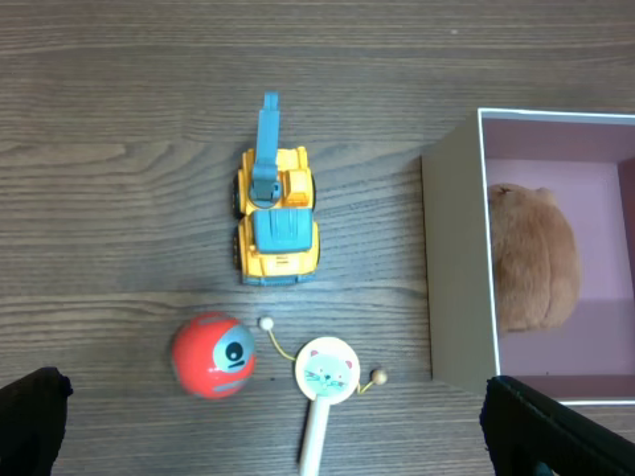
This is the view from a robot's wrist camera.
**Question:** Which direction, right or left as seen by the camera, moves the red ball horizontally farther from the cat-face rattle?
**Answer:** left

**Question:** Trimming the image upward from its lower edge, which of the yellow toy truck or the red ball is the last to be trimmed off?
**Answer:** the yellow toy truck

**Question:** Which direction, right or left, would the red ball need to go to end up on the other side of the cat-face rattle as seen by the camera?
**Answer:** right

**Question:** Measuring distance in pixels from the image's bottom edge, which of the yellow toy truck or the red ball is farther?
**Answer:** the yellow toy truck

